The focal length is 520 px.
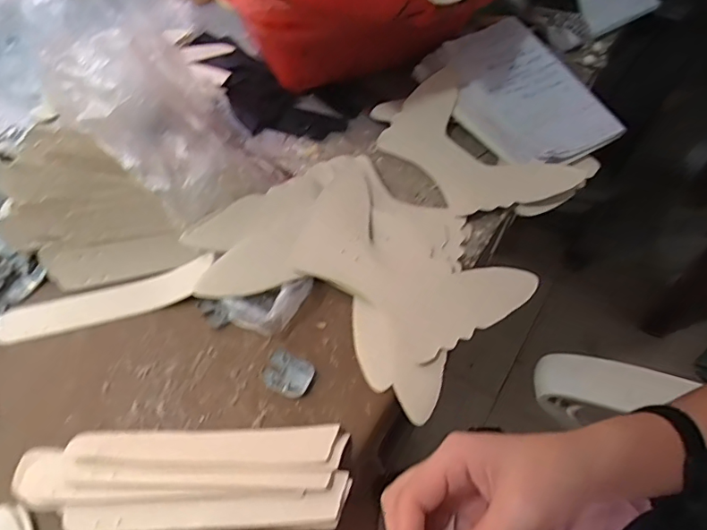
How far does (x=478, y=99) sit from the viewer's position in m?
0.629

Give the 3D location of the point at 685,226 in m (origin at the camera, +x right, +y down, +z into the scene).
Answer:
(0.953, -0.112, 1.502)

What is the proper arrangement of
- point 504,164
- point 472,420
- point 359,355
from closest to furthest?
point 359,355
point 504,164
point 472,420

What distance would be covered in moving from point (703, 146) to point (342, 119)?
42.61 inches

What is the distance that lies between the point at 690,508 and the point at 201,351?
36.9cm

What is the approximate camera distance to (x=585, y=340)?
4.232ft

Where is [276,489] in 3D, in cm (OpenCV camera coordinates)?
(-5.2, 15.2, 35.5)

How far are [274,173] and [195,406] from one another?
0.778 feet

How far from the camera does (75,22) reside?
649 millimetres

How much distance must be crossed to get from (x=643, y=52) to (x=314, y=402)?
88.5 centimetres

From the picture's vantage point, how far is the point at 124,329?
43.8 centimetres

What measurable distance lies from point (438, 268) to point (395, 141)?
0.584 ft

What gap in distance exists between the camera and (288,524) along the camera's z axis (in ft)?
1.142

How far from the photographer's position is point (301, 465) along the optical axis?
36.4 cm

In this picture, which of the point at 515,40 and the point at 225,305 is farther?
the point at 515,40

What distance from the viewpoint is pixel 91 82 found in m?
0.447

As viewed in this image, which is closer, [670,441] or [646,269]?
[670,441]

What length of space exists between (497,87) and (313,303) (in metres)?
0.374

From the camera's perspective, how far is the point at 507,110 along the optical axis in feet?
2.075

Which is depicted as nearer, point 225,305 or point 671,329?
point 225,305

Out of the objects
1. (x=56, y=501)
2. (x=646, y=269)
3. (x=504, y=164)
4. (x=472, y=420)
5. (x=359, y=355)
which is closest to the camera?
(x=56, y=501)

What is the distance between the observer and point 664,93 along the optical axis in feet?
3.529

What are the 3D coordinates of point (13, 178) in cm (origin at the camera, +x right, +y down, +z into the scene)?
(-27.8, -7.1, 42.9)
